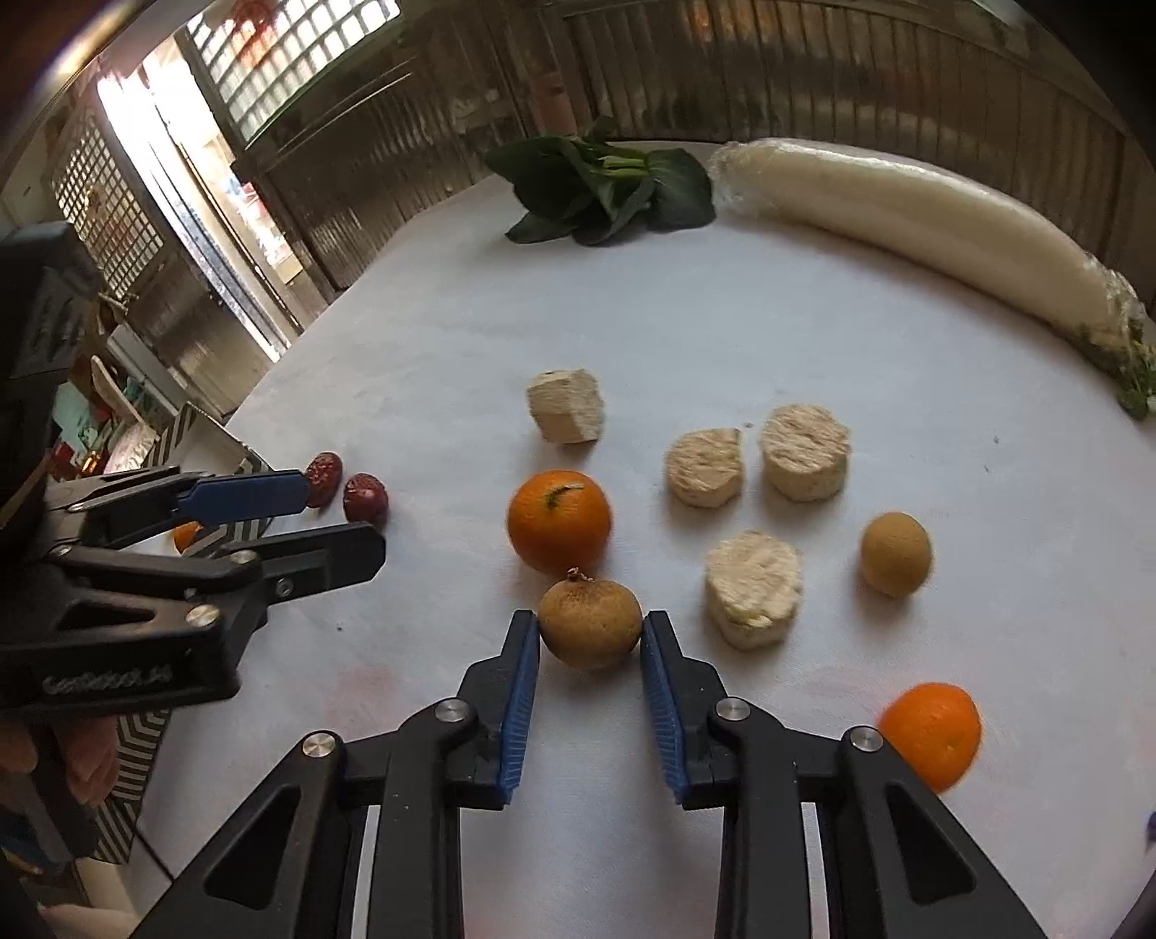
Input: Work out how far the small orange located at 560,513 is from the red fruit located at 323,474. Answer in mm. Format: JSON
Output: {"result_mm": 137}
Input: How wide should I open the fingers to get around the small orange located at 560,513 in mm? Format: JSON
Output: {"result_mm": 31}
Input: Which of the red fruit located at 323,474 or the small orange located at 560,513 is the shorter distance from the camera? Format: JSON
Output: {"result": "small orange"}
